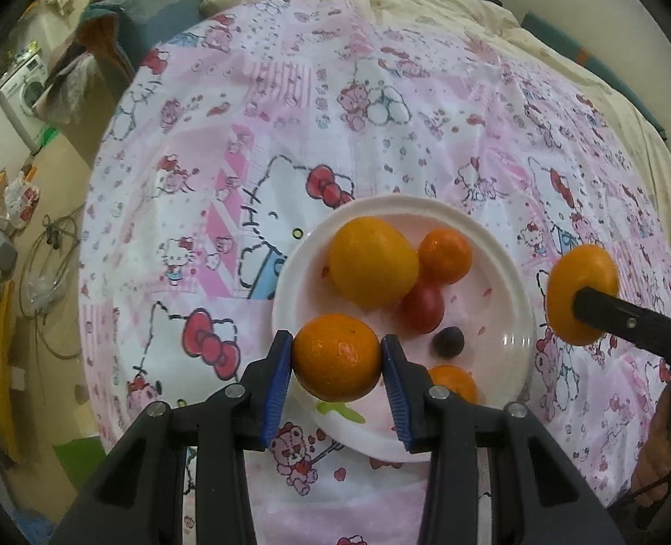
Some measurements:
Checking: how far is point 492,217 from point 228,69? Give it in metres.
0.359 metres

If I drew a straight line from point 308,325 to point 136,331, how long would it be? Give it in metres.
0.138 metres

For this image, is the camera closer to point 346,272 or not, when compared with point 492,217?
yes

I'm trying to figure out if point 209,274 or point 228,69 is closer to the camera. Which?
point 209,274

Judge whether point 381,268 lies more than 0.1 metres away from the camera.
yes

